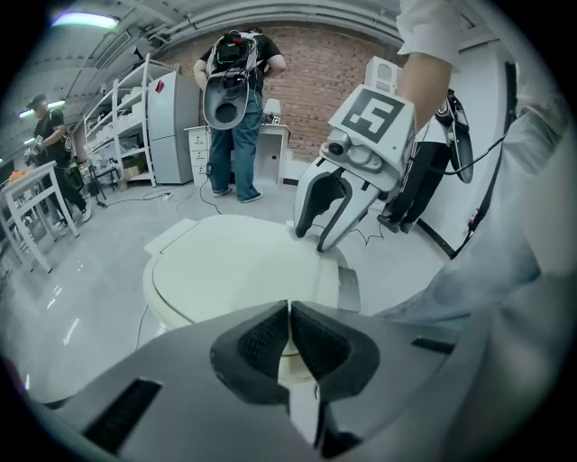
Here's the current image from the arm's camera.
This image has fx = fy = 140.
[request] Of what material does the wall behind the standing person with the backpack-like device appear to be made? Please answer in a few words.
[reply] Reddish-brown brick
[request] The surface at x=291, y=110 — depth? Roughly is fine.
[reply] Looks like 1451 mm.
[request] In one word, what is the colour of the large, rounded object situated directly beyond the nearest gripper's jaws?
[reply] White
[request] Tell me how far into the scene the surface at x=199, y=160 sits, measured from the camera. Roughly is fine.
[reply] I'd say 1398 mm.
[request] Is it the lid at x=240, y=266 or the surface at x=180, y=168 that's closer to the camera?
[reply] It's the lid at x=240, y=266.
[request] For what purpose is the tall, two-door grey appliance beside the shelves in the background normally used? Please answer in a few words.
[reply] Keeping food cold
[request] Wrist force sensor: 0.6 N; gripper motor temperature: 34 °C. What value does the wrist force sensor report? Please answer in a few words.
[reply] 0.6 N
[request] Determine the distance from the lid at x=240, y=266 to the surface at x=339, y=189. Roughly is fine.
[reply] Around 174 mm, point to point.
